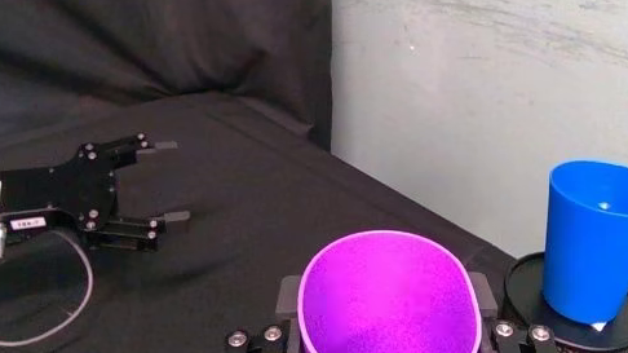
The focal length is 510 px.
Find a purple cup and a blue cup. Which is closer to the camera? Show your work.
Purple cup: pixel (389, 313), depth ≈ 16.9 cm
Blue cup: pixel (589, 272), depth ≈ 28.0 cm
Comparison: 16.9 < 28.0
Answer: purple cup
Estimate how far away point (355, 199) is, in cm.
59.0
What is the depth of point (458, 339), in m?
0.15
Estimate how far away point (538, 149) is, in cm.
75.9
